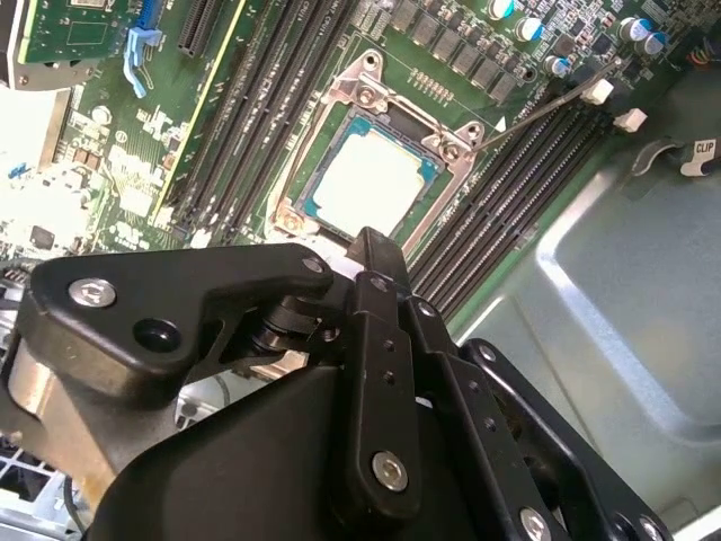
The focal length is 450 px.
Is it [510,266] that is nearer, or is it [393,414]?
[393,414]

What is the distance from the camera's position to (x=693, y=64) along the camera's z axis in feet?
0.602

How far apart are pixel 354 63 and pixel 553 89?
8.8cm

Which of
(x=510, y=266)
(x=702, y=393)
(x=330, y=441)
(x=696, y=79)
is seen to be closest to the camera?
(x=330, y=441)

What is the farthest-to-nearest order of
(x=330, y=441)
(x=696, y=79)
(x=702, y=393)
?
(x=696, y=79), (x=702, y=393), (x=330, y=441)

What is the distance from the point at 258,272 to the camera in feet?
0.308

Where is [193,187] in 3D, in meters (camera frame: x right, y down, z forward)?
(-0.080, -0.039, 0.212)

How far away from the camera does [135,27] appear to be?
173 millimetres

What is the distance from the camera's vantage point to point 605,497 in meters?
0.085

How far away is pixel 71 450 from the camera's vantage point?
64mm

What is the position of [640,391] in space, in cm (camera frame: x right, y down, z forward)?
(9.3, 4.0, 14.6)

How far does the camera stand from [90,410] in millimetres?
62

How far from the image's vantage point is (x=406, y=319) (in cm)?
11.9

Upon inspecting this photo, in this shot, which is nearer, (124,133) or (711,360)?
(711,360)

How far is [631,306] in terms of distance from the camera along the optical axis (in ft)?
0.551

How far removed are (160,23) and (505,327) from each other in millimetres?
209

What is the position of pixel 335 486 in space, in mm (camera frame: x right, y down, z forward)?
(-3, 31, 63)

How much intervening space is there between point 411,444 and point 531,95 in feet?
0.584

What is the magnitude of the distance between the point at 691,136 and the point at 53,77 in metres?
0.239

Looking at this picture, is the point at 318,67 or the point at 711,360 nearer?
the point at 711,360

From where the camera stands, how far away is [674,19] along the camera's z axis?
0.599 ft

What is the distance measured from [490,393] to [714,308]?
9.8cm
